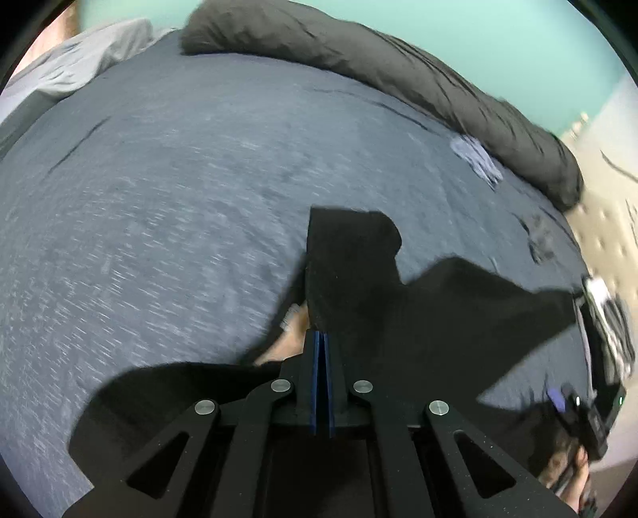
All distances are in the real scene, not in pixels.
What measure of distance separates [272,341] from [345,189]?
0.725 feet

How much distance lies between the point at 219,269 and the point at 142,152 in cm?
23.1

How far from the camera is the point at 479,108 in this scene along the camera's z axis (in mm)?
579

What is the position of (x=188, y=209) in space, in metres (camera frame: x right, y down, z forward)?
(-0.141, -0.067, 0.232)

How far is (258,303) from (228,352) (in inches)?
2.05

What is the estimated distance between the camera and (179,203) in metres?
0.232

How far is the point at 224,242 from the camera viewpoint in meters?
0.229

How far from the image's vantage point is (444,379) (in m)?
0.211

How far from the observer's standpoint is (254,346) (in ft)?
0.638

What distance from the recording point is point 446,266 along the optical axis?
286mm

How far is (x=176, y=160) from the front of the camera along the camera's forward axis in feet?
0.846

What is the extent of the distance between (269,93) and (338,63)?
298 millimetres

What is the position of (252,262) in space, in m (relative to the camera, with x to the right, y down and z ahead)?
(-0.064, -0.009, 0.229)

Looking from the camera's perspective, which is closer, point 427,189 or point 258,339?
point 258,339

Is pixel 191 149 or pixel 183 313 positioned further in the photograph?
pixel 191 149

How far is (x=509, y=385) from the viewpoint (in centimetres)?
26.6

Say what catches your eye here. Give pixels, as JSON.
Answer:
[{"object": "black garment", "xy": [359, 279]}]

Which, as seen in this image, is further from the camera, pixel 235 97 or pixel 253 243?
pixel 235 97
